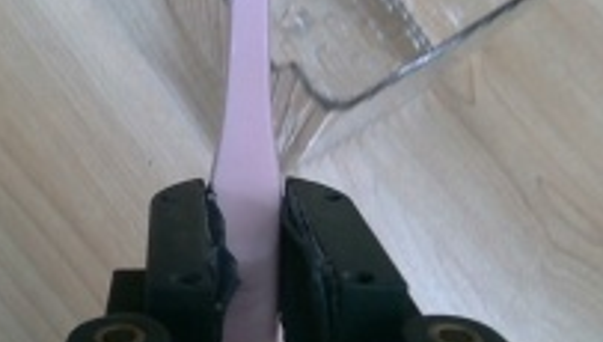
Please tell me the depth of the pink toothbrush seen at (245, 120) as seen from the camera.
0.102 metres.

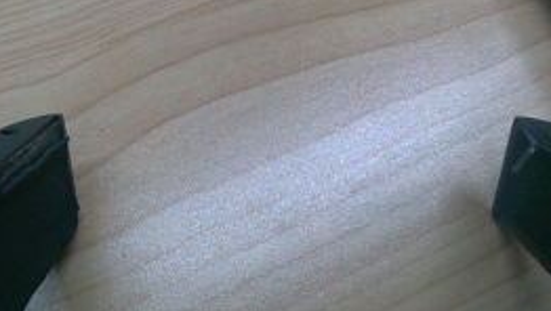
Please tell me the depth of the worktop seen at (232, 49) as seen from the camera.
0.116 metres.

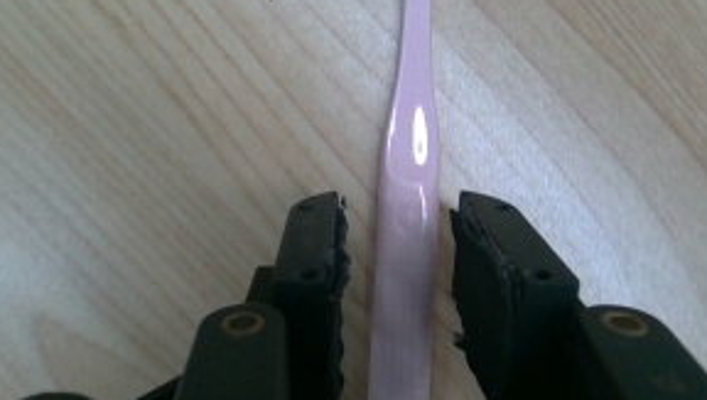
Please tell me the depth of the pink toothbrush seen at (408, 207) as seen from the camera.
0.118 metres.

